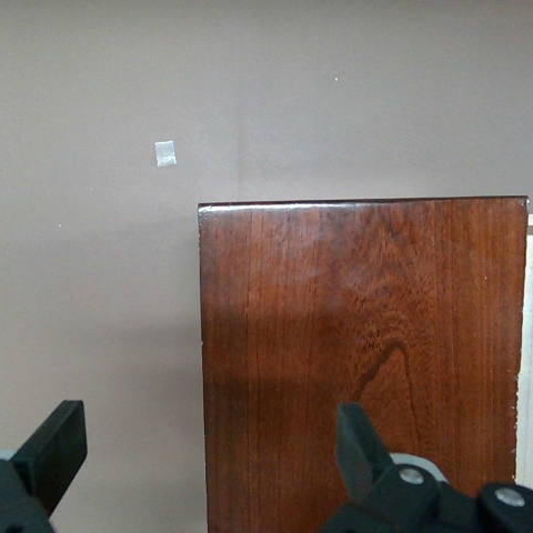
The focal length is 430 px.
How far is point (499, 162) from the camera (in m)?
0.526
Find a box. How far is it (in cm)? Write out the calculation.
Location: (358, 333)
Edge pixels: (203, 370), (518, 361)
Apparent size = sqrt((518 - 203)^2 + (370 - 361)^2) = 315 px
True size: about 25.2 cm
Depth = focal length * true size / apparent size = 430 * 25.2 / 315 = 34.4 cm
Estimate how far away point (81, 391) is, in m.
0.578
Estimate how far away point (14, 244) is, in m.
0.564
